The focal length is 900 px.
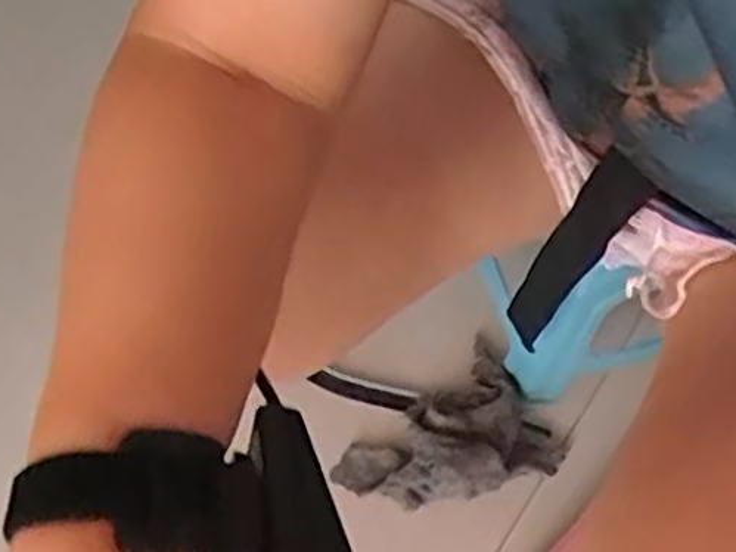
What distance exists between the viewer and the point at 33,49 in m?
1.107

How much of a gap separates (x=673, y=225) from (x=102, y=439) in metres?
0.302

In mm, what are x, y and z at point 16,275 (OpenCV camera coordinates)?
(-473, -1, 1194)

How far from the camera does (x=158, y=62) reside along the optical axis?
0.303 m

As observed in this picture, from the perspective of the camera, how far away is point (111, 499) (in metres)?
0.249

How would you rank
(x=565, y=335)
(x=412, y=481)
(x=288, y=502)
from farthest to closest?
(x=412, y=481), (x=565, y=335), (x=288, y=502)

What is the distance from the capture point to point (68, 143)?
1175 millimetres

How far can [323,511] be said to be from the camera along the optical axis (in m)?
0.295

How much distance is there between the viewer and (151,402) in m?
0.270

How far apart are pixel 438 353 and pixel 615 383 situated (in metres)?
0.161

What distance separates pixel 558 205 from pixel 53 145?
843 mm

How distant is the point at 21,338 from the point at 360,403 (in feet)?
2.312

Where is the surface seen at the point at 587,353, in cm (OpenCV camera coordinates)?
(17.1, 6.0, 71.1)

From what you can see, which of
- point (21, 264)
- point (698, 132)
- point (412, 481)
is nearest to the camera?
point (698, 132)

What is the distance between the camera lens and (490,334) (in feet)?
2.759

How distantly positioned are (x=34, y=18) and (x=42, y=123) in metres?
0.129

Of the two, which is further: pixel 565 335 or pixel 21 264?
pixel 21 264

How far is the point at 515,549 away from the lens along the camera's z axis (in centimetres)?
77.0

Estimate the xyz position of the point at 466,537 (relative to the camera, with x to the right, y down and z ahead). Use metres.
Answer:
(0.084, 0.222, 0.767)

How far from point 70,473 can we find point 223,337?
0.069m

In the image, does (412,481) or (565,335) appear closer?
(565,335)

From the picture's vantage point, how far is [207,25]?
11.43 inches

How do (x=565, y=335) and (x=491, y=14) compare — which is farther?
(x=565, y=335)
